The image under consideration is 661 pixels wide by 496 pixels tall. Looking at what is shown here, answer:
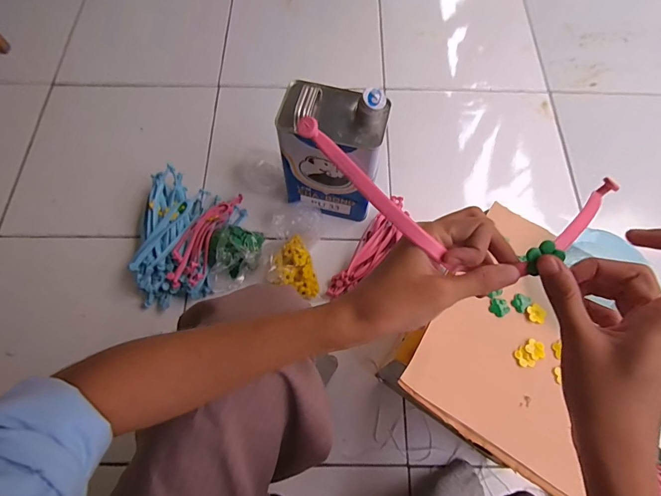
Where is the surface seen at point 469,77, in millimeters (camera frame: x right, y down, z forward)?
(336, -412, 932)

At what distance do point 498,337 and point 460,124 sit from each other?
23.59 inches

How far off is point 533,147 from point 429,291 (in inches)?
30.65

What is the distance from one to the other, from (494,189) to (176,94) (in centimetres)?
73.8

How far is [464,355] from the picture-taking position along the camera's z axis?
0.454 metres

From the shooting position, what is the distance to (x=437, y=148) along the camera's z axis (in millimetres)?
900

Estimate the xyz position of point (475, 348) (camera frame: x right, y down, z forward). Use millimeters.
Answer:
(172, 120, 457)

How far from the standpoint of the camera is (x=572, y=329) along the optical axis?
21.6 centimetres

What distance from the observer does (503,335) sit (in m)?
0.461

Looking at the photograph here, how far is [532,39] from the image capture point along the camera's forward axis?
3.146ft

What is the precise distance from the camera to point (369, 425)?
0.640 m

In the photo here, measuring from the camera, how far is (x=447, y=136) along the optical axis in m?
0.903

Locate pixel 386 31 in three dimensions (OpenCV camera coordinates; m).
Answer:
(0.144, -0.557, 0.990)

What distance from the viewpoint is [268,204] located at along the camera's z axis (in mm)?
785

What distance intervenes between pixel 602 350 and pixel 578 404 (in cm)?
3.1

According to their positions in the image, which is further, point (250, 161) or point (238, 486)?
point (250, 161)

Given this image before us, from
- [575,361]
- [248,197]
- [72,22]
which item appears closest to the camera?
[575,361]

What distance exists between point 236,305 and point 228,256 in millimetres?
357

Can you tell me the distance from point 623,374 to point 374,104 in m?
0.474

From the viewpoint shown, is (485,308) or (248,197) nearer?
(485,308)

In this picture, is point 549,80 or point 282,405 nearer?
point 282,405

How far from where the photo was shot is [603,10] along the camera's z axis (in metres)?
1.004

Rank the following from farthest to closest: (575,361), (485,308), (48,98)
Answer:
(48,98), (485,308), (575,361)
